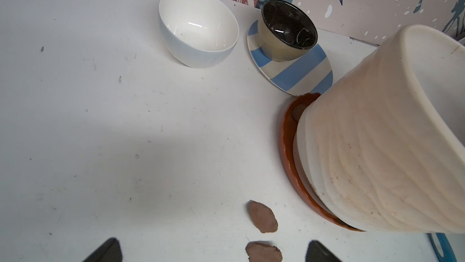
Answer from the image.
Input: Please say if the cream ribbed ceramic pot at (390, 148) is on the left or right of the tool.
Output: right
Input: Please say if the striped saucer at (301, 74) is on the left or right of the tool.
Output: right
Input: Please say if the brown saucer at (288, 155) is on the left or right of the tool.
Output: right
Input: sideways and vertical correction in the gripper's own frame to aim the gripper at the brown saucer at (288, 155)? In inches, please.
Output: right by 4.4 in, down by 2.6 in
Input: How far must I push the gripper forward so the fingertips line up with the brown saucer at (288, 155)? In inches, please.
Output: 7.4 in
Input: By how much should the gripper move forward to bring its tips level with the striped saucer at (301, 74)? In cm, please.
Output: 34.2 cm
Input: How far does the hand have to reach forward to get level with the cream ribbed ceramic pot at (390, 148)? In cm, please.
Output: 9.1 cm
